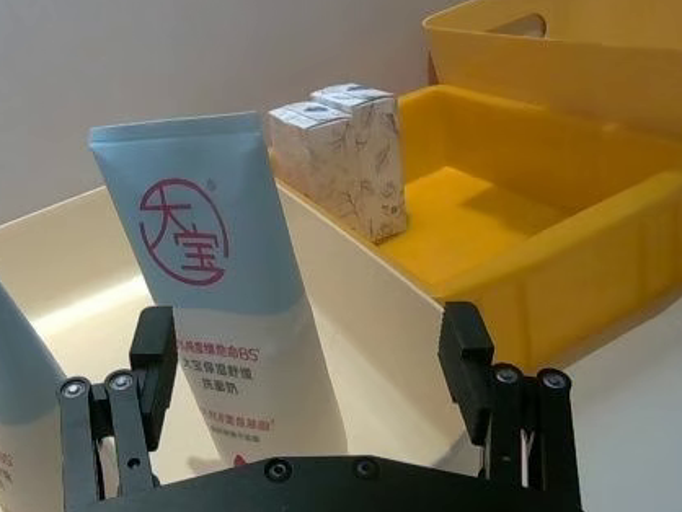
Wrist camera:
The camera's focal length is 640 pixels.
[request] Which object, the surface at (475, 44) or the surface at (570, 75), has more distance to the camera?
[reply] surface at (475, 44)
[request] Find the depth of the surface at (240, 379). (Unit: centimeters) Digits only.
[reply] 22.3
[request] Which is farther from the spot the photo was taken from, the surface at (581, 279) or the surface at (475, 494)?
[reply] surface at (581, 279)
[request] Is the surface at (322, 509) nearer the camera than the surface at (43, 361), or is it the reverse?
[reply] surface at (322, 509)
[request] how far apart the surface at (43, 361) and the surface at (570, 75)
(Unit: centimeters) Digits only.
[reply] 33.2
